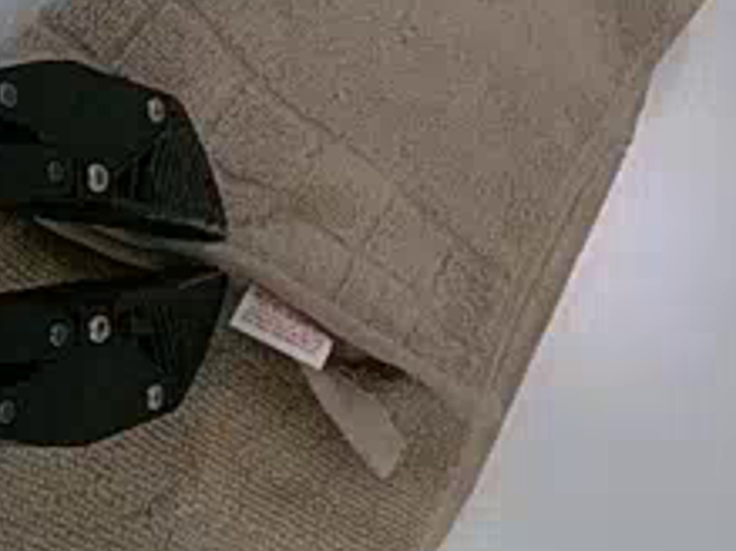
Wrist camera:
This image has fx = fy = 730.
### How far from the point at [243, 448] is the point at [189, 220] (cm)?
7.0 cm.

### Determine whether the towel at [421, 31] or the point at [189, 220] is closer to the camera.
The point at [189, 220].

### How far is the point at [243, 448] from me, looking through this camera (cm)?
21.9 cm.

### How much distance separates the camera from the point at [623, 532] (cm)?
28.0 cm.

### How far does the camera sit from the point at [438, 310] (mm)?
243 mm.

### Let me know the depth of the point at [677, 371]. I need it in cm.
30.7 cm.

